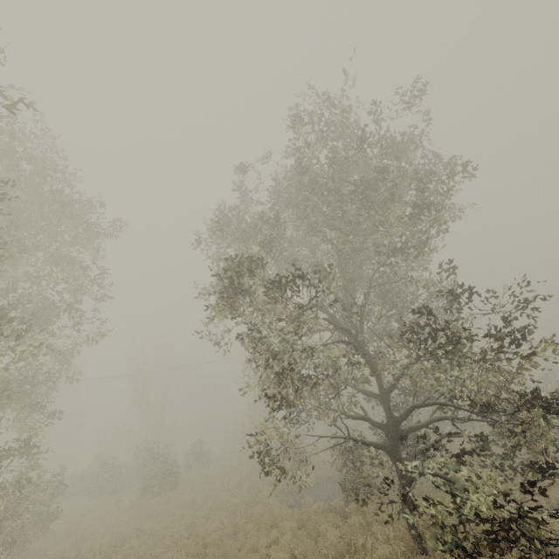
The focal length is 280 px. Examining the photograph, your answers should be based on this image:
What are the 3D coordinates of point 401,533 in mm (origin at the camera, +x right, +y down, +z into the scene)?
(4305, 8965, 9875)

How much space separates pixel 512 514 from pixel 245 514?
12788mm

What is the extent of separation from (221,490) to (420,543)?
15174mm

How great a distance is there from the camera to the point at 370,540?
9.73m

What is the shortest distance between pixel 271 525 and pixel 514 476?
10160mm

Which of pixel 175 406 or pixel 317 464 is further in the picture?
pixel 175 406

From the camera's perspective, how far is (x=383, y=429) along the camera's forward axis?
969 centimetres

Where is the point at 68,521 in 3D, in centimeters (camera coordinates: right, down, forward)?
(-1376, 1581, 1823)

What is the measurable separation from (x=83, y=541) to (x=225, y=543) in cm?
923

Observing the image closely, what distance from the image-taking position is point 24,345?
12094 mm

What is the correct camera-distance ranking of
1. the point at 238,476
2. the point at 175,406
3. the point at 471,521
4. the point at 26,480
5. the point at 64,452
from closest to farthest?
the point at 471,521
the point at 26,480
the point at 238,476
the point at 64,452
the point at 175,406

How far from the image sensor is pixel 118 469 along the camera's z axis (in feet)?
81.9

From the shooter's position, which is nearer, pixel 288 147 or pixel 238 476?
pixel 288 147

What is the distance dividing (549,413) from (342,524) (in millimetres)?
9618

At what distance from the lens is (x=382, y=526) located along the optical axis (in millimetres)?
10141

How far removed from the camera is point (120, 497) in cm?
2303

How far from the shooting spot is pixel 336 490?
1636cm

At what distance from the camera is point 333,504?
13156mm

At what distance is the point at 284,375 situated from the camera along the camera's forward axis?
7.23 m

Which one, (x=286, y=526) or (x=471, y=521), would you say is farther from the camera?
(x=286, y=526)

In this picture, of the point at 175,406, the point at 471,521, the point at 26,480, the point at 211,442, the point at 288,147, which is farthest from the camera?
the point at 175,406

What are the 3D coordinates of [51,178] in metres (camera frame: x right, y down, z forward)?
(-9.76, -4.33, 11.99)
